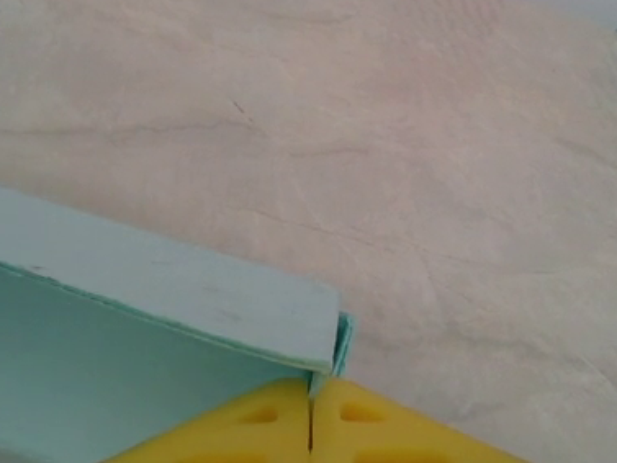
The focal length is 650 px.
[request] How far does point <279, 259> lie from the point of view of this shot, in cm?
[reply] Close to 26.1 centimeters.
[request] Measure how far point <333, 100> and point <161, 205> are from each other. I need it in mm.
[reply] Around 124 millimeters, point to point.
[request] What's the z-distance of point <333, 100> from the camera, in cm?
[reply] It's about 34.7 centimeters away.
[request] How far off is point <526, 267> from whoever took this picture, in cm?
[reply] I'd say 28.5 centimeters.
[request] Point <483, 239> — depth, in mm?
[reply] It's roughly 292 millimeters from the lens.
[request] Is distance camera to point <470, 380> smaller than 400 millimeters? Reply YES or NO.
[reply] YES.
